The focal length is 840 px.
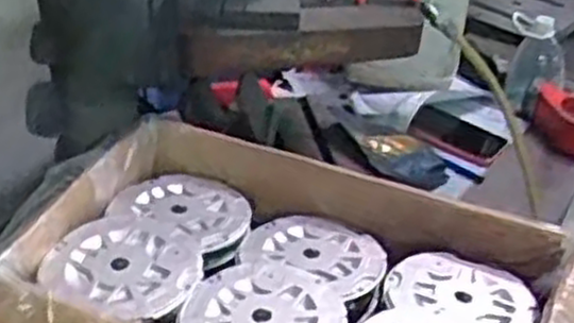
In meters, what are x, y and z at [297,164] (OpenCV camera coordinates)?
(0.010, 0.003, 0.829)

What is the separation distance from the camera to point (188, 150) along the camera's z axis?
86.5 centimetres

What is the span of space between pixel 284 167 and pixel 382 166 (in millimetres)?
320

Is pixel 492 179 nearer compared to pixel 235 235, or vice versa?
pixel 235 235

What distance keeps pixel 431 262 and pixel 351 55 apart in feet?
0.772

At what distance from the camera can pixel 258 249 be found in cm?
79.2

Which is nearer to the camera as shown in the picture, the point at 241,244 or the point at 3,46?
the point at 241,244

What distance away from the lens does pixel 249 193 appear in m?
0.872

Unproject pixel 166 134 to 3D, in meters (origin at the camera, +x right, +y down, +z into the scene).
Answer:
(-0.123, -0.028, 0.865)

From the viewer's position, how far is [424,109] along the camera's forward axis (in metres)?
1.251

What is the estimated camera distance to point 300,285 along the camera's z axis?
730 millimetres

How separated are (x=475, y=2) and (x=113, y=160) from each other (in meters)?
0.929

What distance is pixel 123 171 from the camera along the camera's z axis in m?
0.829

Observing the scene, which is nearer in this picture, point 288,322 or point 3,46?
point 288,322

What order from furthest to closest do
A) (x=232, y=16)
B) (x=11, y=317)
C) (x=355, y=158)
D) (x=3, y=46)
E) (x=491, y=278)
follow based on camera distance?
(x=3, y=46)
(x=355, y=158)
(x=232, y=16)
(x=491, y=278)
(x=11, y=317)

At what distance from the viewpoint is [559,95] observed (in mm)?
1266

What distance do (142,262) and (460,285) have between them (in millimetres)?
284

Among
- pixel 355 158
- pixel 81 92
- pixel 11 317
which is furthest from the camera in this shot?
pixel 355 158

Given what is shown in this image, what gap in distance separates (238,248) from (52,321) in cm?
19.9

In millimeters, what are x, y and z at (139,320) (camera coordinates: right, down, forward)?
(-120, 130, 691)

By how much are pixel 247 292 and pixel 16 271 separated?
19.2 cm

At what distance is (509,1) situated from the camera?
156.4cm

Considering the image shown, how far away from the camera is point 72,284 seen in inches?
28.23
